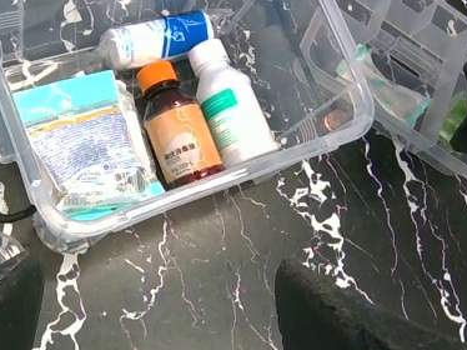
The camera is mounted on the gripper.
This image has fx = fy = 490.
The gripper needs to line up with the brown bottle seen at (x=175, y=124); what side-to-side move does that take (cm)? Answer: right by 1.0
In image terms, is the white bottle seen at (x=225, y=94) left of the end effector? Answer: No
